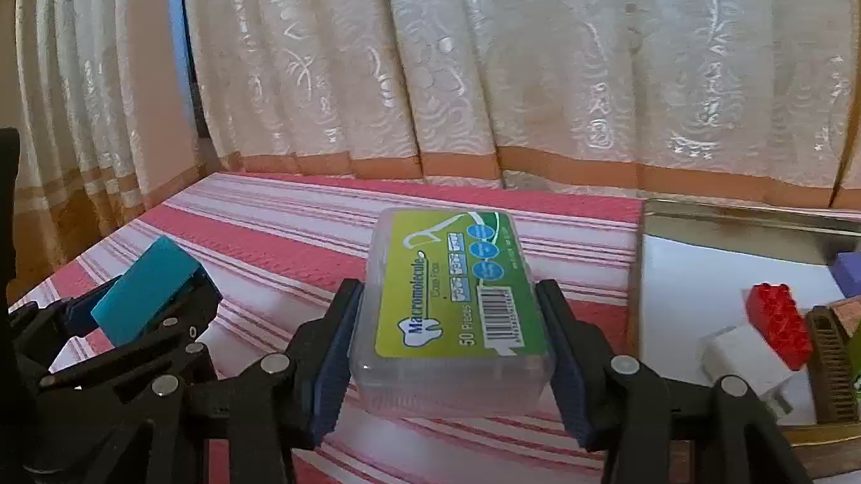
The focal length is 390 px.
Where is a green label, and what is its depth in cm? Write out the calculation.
Position in the image: (458, 295)
Opposite edges: (384, 284), (529, 282)
Size in the image = sqrt((529 - 384)**2 + (284 - 282)**2) = 145 px
Physical size ~ 4.1 cm
Distance from the camera = focal length * physical size / size in the image = 390 * 4.1 / 145 = 11.0 cm
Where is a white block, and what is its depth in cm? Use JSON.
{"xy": [740, 349], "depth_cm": 15.1}
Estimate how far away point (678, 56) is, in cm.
31.6
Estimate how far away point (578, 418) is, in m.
0.07
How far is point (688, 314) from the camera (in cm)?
21.2
